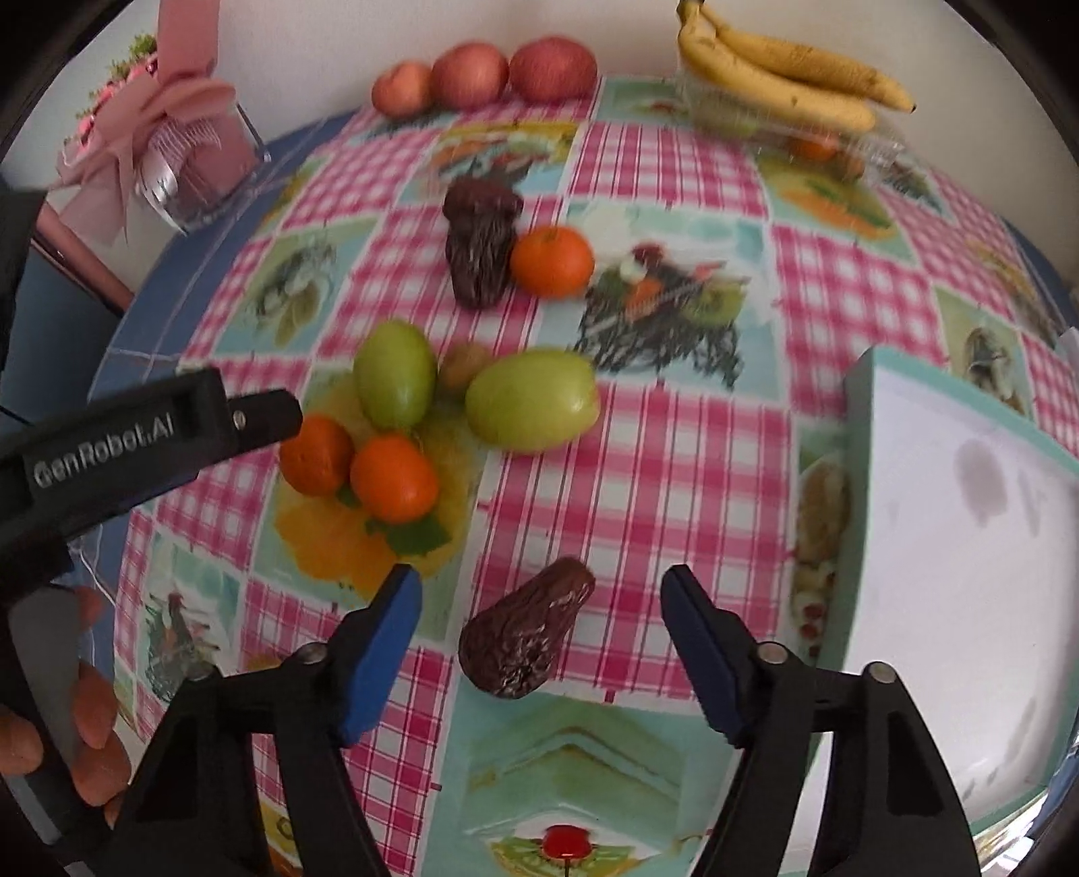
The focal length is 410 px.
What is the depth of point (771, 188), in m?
0.195
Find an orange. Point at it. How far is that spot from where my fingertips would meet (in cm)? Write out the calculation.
Where the fingertips would meet: pixel (541, 577), depth ~ 12.9 cm
Orange: pixel (395, 482), depth ~ 14.5 cm
Forward = object depth - fingertip depth = 14.5 - 12.9 = 1.6 cm
Right of the fingertips ~ -5.3 cm
Down from the fingertips ~ -3.0 cm
Straight-line distance = sqrt(forward**2 + right**2 + down**2) = sqrt(1.6**2 + (-5.3)**2 + (-3.0)**2) = 6.3 cm
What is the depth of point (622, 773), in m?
0.125
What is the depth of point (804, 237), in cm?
18.0
